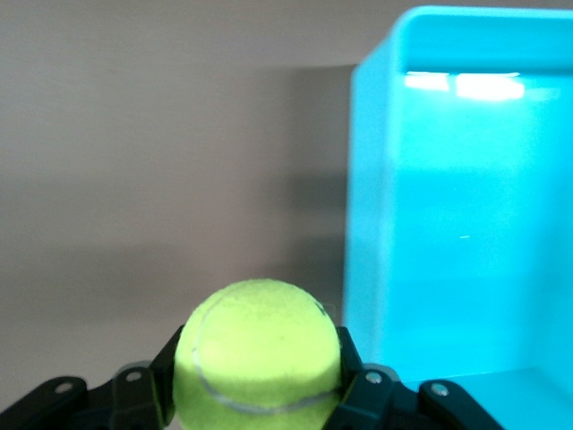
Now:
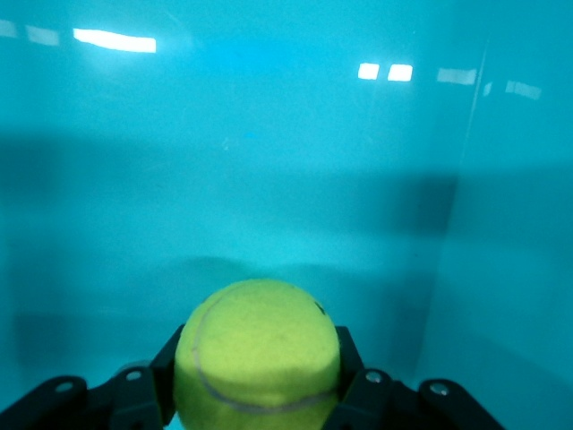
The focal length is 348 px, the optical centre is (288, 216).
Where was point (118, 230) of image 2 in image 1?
[412, 224]
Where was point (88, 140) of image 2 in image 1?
[401, 175]
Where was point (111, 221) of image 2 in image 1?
[409, 219]
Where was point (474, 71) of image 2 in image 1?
out of view
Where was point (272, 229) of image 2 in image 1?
[491, 213]
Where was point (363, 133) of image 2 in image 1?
[538, 153]
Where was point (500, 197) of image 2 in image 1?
out of view
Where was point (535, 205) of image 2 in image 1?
out of view
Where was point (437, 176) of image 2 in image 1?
out of view
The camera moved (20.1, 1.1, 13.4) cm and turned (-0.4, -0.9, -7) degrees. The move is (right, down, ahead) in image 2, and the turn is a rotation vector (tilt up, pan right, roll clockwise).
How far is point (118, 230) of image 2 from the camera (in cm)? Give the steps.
Match in image 1: (412, 224)
Lens distortion: small
With the camera's turn undone = (412, 224) rotated by (0.4, 0.9, 7) degrees = (416, 237)
Shift in x = 416 - 118 = 298 px
Pixels from centre = 416 - 288 = 128 px
Depth = (focal length · move right - pixels from centre · move ahead) / shift = (348 · 20.1 - 128 · 13.4) / 298 = (6994.8 - 1715.2) / 298 = 5279.6 / 298 = 17.7 cm
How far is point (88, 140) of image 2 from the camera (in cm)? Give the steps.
Match in image 1: (401, 175)
Lens distortion: small
With the camera's turn undone = (401, 175) rotated by (0.4, 0.9, 7) degrees = (411, 187)
Shift in x = 411 - 88 = 323 px
Pixels from centre = 411 - 288 = 123 px
Depth = (focal length · move right - pixels from centre · move ahead) / shift = (348 · 20.1 - 123 · 13.4) / 323 = (6994.8 - 1648.2) / 323 = 5346.6 / 323 = 16.6 cm
